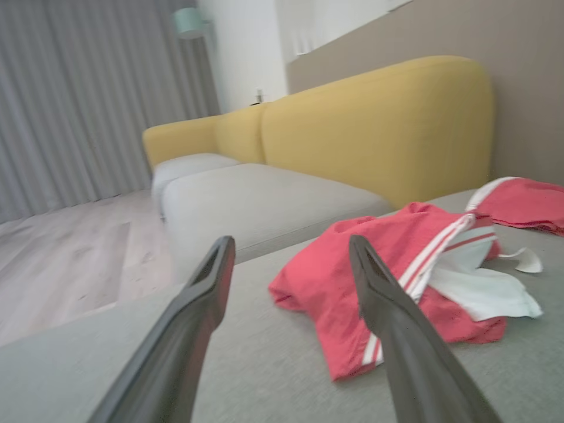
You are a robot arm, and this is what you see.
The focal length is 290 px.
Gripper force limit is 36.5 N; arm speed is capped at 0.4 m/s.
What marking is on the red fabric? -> White stripes
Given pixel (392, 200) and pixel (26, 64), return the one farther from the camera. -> Pixel (26, 64)
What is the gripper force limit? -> The gripper force limit is 36.5 N.
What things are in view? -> A yellow and grey sofa, red and white fabric, curtains, a light-coloured floor, a pale green lamp-like object and two dark gripper fingers.
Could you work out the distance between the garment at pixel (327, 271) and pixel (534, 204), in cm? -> Around 37.7 centimeters
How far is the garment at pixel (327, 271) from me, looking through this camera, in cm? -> Around 25.9 centimeters
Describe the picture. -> A gripper is poised over a grey sofa seat where crumpled red fabric with white stripes lies, with a yellow backrest and grey curtains behind.
